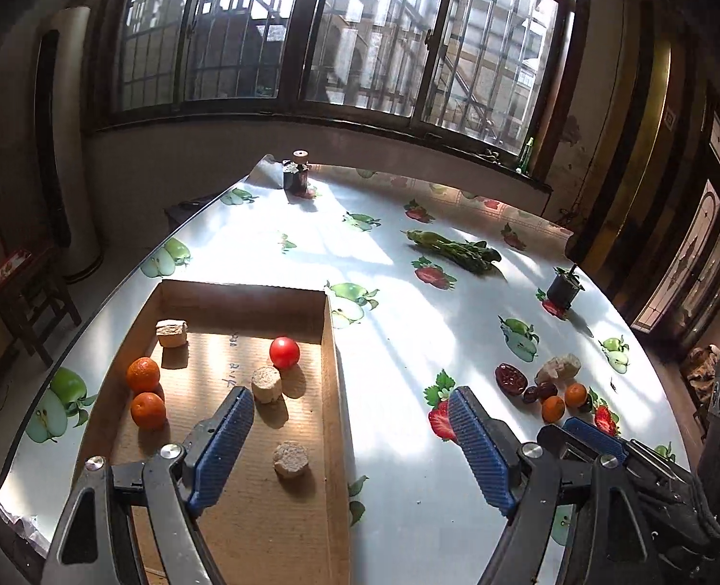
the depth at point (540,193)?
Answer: 126.3 cm.
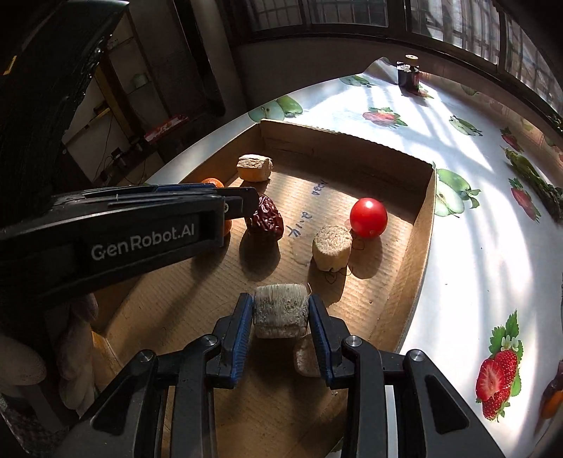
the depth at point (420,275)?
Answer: 10.2 cm.
